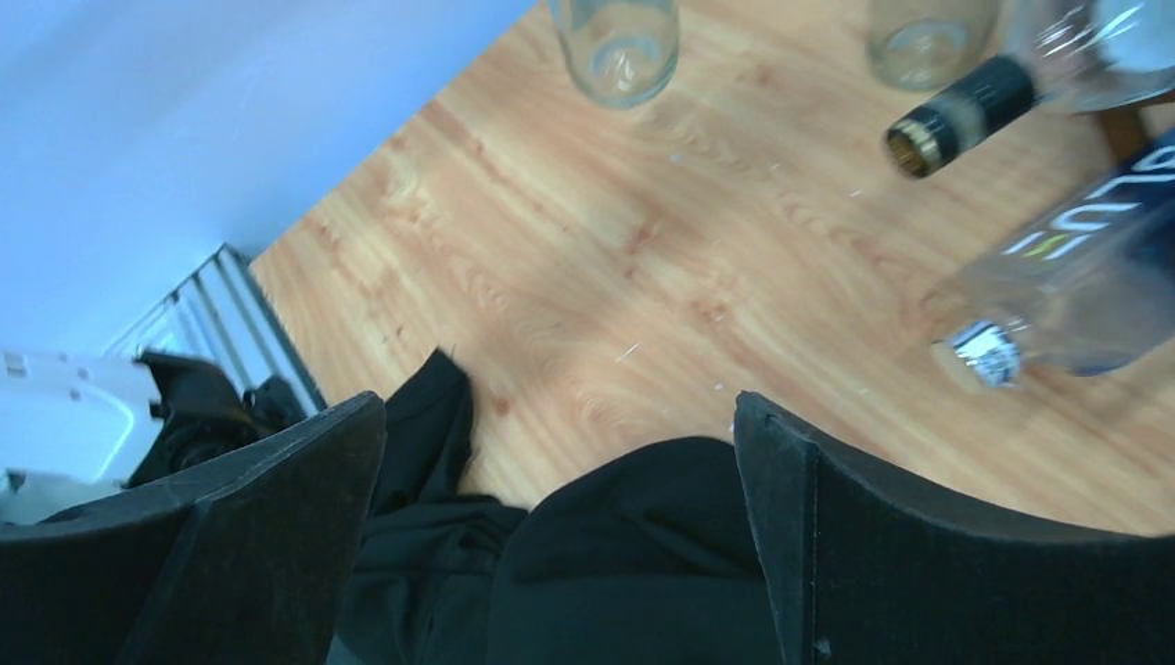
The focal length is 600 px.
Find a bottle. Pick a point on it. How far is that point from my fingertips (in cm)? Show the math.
Where the fingertips would meet: at (558, 407), depth ≈ 14.9 cm
Bottle: at (1070, 287), depth ≈ 26.1 cm
Ahead = object depth − fingertip depth = 26.1 − 14.9 = 11.2 cm
Right of the fingertips ≈ 22.2 cm
Down from the fingertips ≈ -3.8 cm
Straight-line distance = √(ahead² + right² + down²) = √(11.2² + 22.2² + (-3.8)²) = 25.2 cm
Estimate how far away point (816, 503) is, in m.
0.10
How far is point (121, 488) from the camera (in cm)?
34.8
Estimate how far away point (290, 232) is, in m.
0.63
